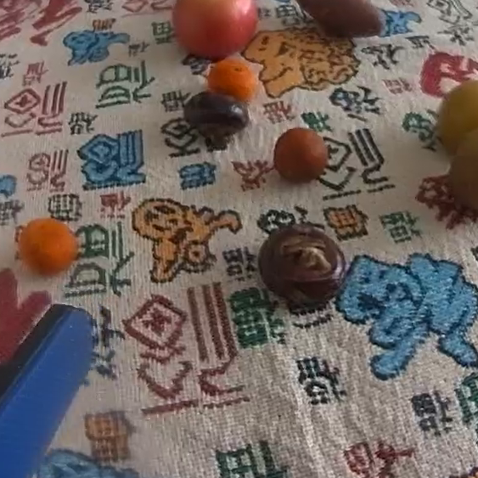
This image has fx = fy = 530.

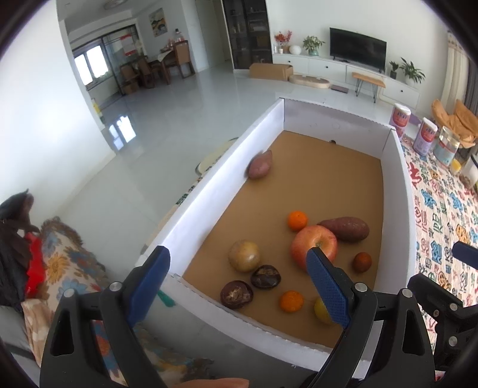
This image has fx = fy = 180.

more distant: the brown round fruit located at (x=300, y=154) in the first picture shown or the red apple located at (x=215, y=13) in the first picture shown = The red apple.
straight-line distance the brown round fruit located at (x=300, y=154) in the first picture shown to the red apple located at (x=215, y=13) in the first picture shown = 14.1 cm.
